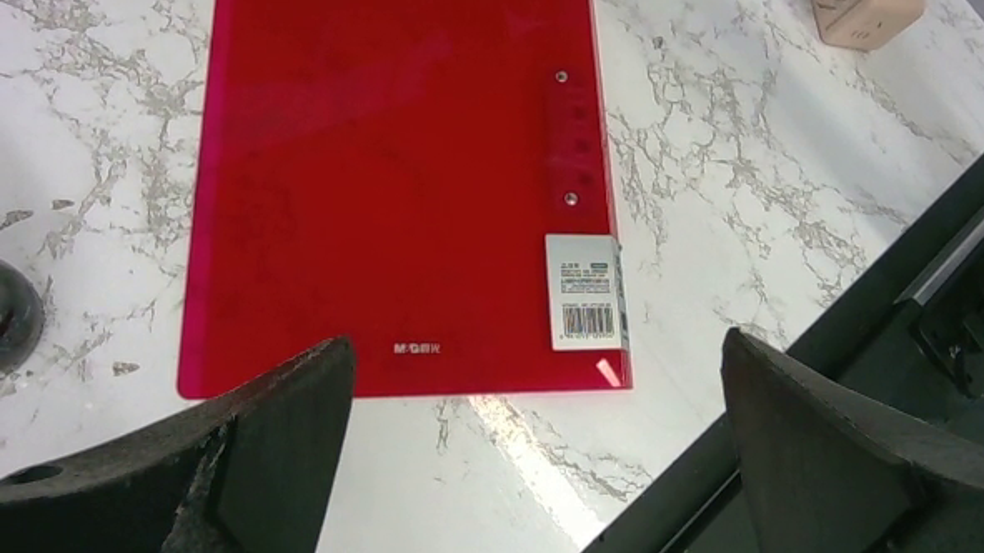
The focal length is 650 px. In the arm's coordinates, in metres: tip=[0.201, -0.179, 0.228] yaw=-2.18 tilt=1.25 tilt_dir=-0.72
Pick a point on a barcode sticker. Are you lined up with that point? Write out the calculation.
Barcode sticker: at (586, 295)
Where the gripper would land, going straight down: (414, 441)
Error right in the image ≈ 0.094 m
Error up in the image ≈ 0.085 m
Image right, in the arm's axes = (cos(yaw), sin(yaw)) = (cos(-2.18), sin(-2.18)) = (-0.572, -0.820)
Image up, in the arm's axes = (-sin(yaw), cos(yaw)) = (0.820, -0.572)
Move = error right × image right + error up × image up = 0.094 × (-0.572, -0.820) + 0.085 × (0.820, -0.572) = (0.016, -0.126) m
Goal = tip + move = (0.201, -0.179) + (0.016, -0.126) = (0.217, -0.305) m
Length of the move = √(0.016² + (-0.126)²) = 0.127 m
Lined up (within 0.02 m)? 0.127 ≥ 0.02, so no
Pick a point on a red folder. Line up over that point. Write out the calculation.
Red folder: at (405, 145)
Where the gripper would land, going straight down: (414, 441)
Error right in the image ≈ -0.017 m
Error up in the image ≈ 0.170 m
Image right, in the arm's axes = (cos(yaw), sin(yaw)) = (cos(-2.18), sin(-2.18)) = (-0.572, -0.820)
Image up, in the arm's axes = (-sin(yaw), cos(yaw)) = (0.820, -0.572)
Move = error right × image right + error up × image up = -0.017 × (-0.572, -0.820) + 0.170 × (0.820, -0.572) = (0.149, -0.083) m
Goal = tip + move = (0.201, -0.179) + (0.149, -0.083) = (0.350, -0.262) m
Length of the move = √(0.149² + (-0.083)²) = 0.171 m
Lined up before the move (within 0.02 m)? 0.171 ≥ 0.02, so no
